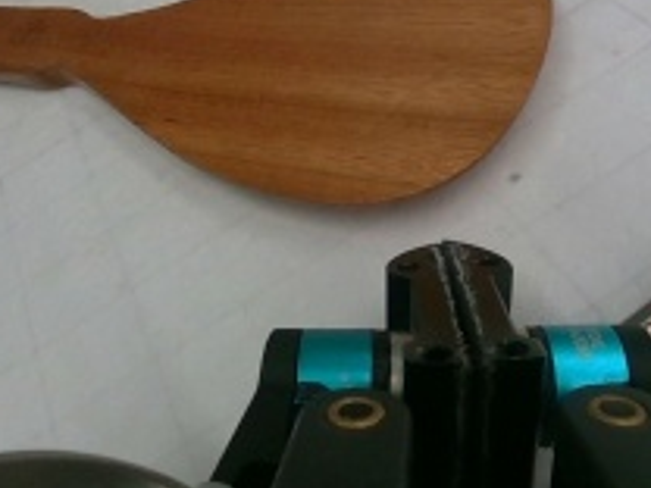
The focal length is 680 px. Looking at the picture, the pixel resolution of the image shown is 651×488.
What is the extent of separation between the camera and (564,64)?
13.6cm

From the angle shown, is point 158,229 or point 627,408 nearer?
point 627,408

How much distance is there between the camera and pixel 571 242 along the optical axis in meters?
0.11

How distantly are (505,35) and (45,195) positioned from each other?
0.11m

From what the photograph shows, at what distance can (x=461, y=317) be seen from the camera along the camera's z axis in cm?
8.4

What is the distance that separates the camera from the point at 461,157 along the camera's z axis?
0.12 meters

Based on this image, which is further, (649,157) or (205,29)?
(205,29)

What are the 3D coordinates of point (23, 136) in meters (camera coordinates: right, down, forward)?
(-0.081, -0.029, 0.190)

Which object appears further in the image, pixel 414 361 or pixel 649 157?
pixel 649 157

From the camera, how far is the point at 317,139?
13.9cm

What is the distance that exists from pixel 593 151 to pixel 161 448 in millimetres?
94

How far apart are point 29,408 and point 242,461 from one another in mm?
84

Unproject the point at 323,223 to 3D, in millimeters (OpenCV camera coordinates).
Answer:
(0, -4, 136)

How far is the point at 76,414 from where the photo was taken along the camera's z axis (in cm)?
13.2

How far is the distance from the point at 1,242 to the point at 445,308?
0.12m

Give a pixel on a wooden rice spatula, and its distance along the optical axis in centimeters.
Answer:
(336, 76), 14.7 centimeters

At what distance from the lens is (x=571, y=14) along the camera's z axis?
14.3 centimetres

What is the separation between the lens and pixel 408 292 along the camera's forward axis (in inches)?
3.62
